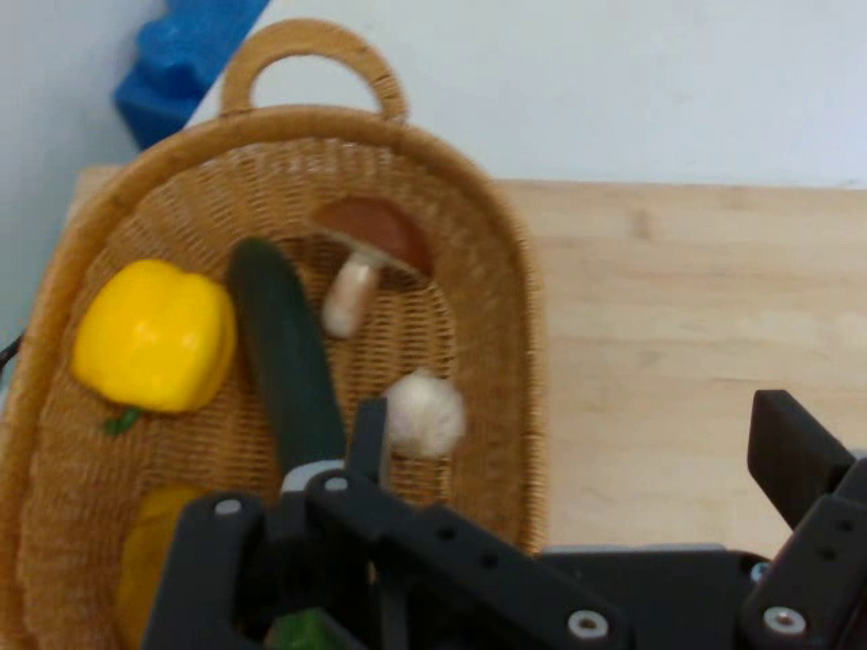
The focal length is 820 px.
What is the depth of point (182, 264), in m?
0.514
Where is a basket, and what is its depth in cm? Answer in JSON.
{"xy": [248, 172], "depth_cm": 51.4}
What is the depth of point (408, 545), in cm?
11.3
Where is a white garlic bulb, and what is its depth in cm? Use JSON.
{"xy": [426, 406], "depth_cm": 42.5}
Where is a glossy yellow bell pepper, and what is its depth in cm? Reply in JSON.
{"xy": [157, 337], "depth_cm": 41.8}
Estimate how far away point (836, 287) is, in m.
0.516
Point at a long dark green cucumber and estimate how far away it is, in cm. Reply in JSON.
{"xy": [278, 324], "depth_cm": 42.8}
